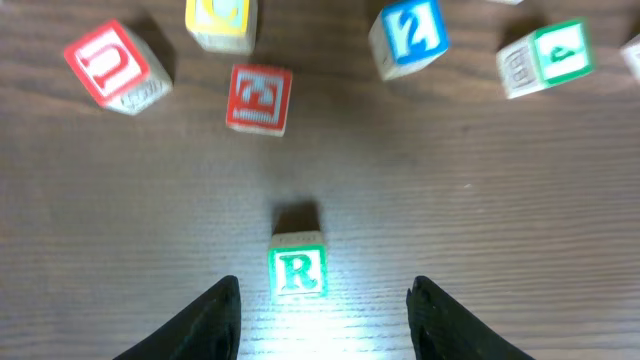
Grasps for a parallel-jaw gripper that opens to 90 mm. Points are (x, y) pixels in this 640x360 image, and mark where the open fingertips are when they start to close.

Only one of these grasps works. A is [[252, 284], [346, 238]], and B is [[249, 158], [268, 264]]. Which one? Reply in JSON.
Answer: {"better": "A", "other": "finger_hits_object"}

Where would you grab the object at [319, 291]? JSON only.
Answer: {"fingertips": [[253, 260], [342, 255]]}

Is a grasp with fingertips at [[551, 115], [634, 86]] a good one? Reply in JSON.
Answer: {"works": false, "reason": "misses"}

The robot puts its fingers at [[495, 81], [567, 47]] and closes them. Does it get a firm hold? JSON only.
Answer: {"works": true}

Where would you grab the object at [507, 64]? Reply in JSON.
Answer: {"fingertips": [[536, 1], [539, 126]]}

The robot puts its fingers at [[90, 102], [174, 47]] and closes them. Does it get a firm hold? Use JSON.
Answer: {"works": true}

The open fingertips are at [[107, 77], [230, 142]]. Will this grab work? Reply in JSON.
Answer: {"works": false, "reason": "finger_hits_object"}

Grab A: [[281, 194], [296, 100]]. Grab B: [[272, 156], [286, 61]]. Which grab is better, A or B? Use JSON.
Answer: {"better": "B", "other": "finger_hits_object"}

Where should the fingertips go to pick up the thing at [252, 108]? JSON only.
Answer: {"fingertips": [[217, 100], [309, 112]]}

